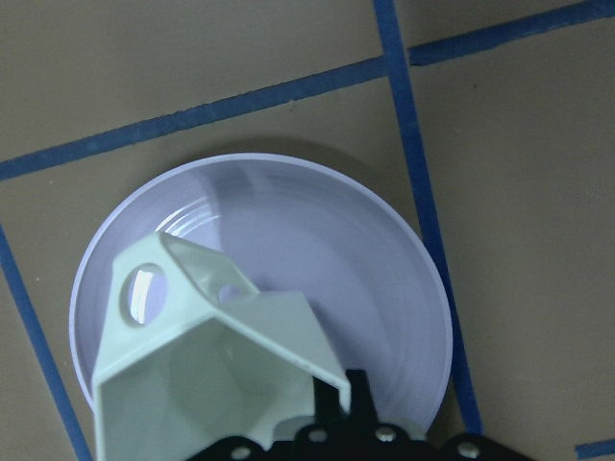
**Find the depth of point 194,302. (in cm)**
about 13.6 cm

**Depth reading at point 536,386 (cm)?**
about 25.1 cm

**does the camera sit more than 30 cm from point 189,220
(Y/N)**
N

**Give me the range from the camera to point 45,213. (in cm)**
about 24.8 cm

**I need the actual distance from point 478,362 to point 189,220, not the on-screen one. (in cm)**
about 17.8 cm

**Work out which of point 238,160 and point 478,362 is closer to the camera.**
point 238,160

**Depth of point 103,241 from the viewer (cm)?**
about 22.7 cm

